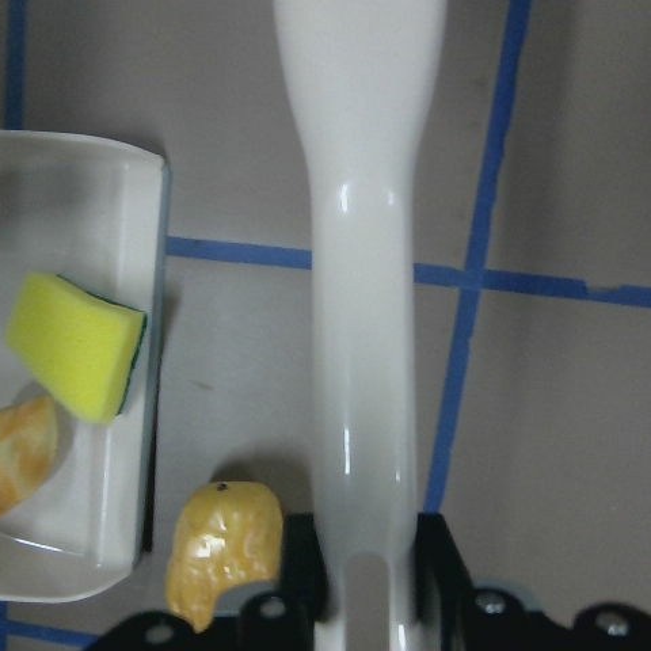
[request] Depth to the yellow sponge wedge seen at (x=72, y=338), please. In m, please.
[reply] 0.314 m
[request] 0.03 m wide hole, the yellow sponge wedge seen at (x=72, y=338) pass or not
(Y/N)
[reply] N
